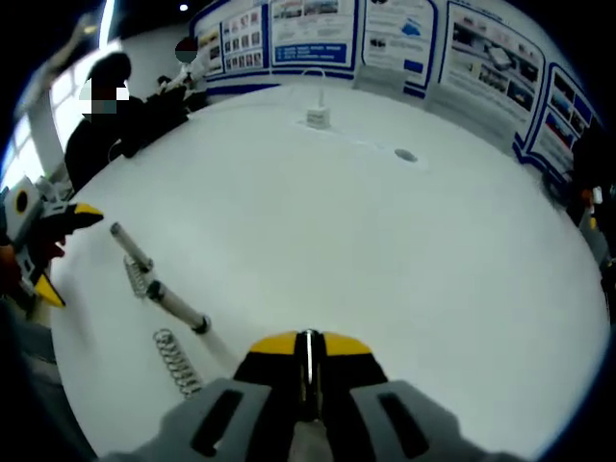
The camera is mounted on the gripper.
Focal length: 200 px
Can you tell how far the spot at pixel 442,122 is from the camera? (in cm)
The spot at pixel 442,122 sits about 51.9cm away.
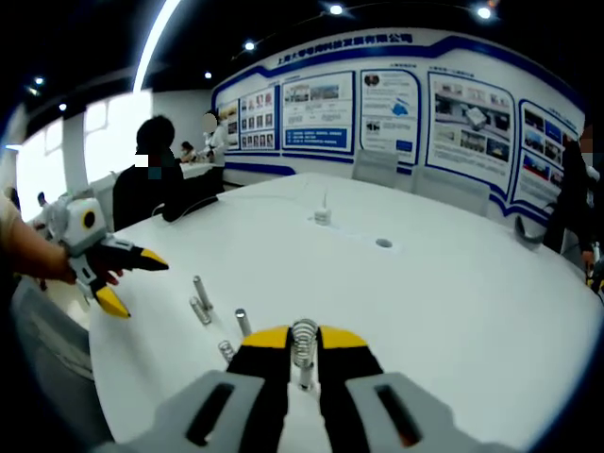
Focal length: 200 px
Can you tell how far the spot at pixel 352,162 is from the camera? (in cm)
The spot at pixel 352,162 sits about 224.4cm away.
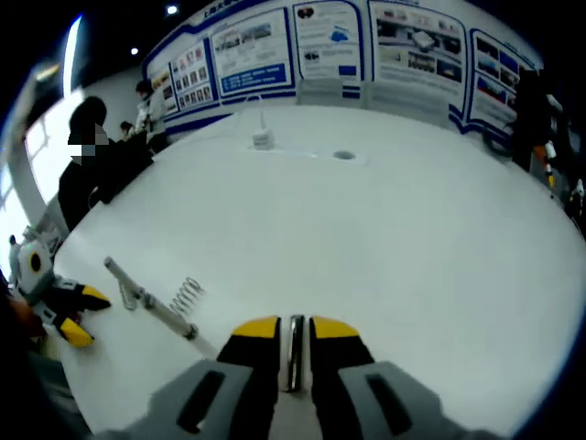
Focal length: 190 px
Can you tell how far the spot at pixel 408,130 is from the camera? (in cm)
The spot at pixel 408,130 sits about 48.4cm away.
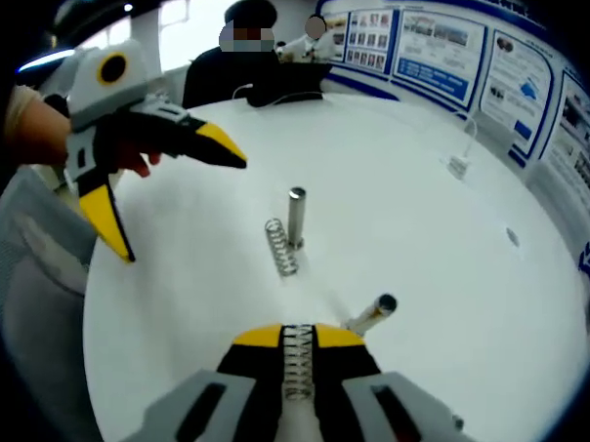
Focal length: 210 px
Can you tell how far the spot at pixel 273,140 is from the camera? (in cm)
The spot at pixel 273,140 sits about 32.1cm away.
